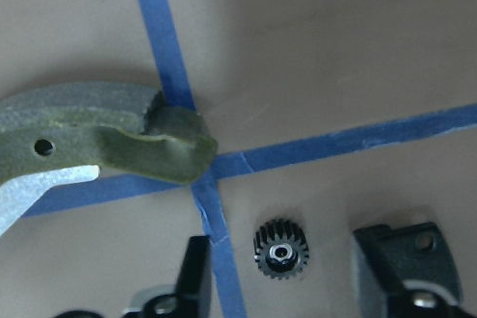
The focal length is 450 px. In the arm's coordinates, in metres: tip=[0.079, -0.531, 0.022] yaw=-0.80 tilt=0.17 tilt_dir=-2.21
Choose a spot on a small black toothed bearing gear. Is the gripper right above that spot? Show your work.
Small black toothed bearing gear: at (279, 242)
Going straight down, the gripper lands at: (272, 216)
Offset right in the picture ≈ 0.002 m
Offset up in the picture ≈ -0.009 m
Picture right, in the arm's axes = (cos(yaw), sin(yaw)) = (cos(-0.80), sin(-0.80)) = (0.697, -0.717)
Picture up, in the arm's axes = (-sin(yaw), cos(yaw)) = (0.717, 0.697)
Move = offset right · picture right + offset up · picture up = 0.002 · (0.697, -0.717) + (-0.009) · (0.717, 0.697) = (-0.005, -0.008) m
Goal = tip + move = (0.079, -0.531) + (-0.005, -0.008) = (0.074, -0.539) m
Length of the move = √((-0.005)² + (-0.008)²) = 0.009 m
Lined up (within 0.02 m)? 0.009 < 0.02, so yes
